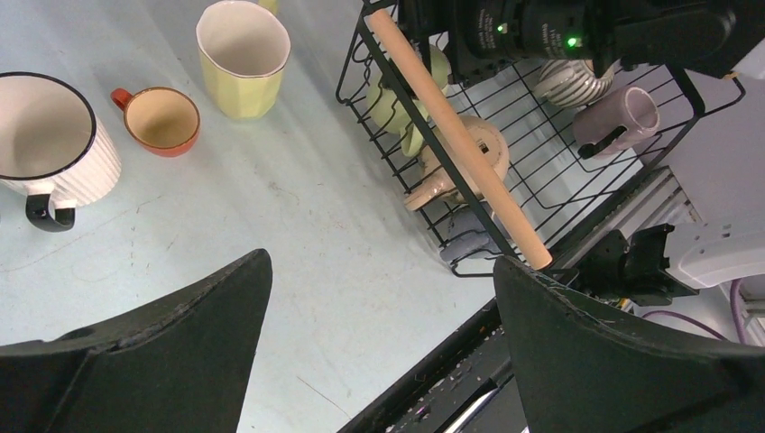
Q: If this photo were rotated 90 degrees clockwise, would the wooden handle seen at (456, 131) be below or above the orange-red cup seen at (163, 120)?
A: Below
Q: After rotating the image 180 degrees, would the orange-red cup seen at (163, 120) be shown lower than the pale yellow cup seen at (243, 54)?
A: No
Q: Counting pixel columns from the left edge, does the orange-red cup seen at (163, 120) come before the middle column?
A: Yes
Q: Scanning the photo from top to bottom, do you reach the pale yellow cup seen at (243, 54) before the orange-red cup seen at (163, 120)?
A: Yes
Q: Which direction, left or right, must x grow across the image so that the pale yellow cup seen at (243, 54) gets a smaller x than the wooden handle seen at (456, 131)?
A: Right
